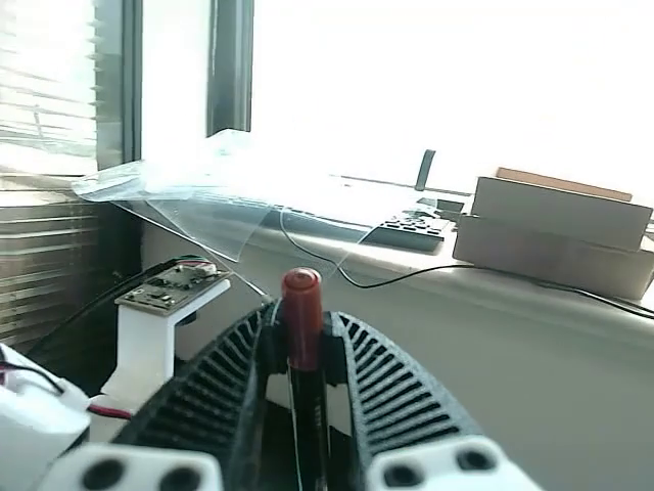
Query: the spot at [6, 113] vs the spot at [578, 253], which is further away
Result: spot at [6, 113]
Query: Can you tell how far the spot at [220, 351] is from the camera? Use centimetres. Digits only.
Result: 10.7
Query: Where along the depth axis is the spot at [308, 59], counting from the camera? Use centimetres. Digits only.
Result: 86.1
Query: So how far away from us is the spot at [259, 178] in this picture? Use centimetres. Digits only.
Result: 64.6
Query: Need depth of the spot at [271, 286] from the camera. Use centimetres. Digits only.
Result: 54.6
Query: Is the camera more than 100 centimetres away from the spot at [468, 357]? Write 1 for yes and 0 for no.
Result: 0
